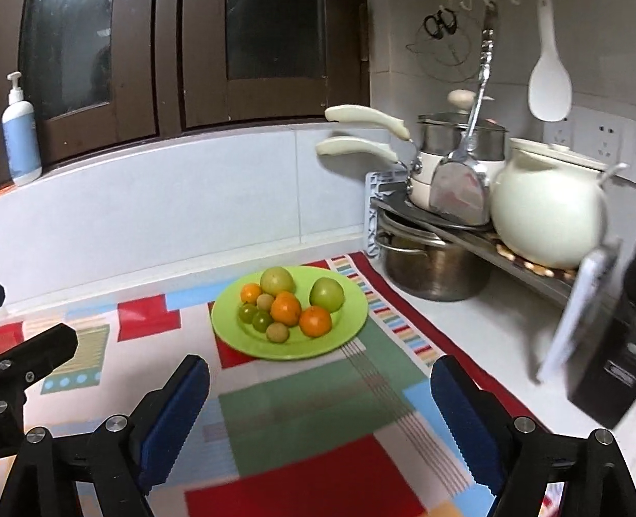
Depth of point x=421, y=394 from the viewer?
31.4 centimetres.
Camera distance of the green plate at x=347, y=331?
39.4 centimetres.
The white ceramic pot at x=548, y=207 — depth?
25.8 centimetres.
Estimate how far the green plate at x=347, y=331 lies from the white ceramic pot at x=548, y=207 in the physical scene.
28.0 centimetres.
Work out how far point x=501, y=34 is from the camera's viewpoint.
36.4 centimetres.
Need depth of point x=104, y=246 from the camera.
42.6 centimetres.
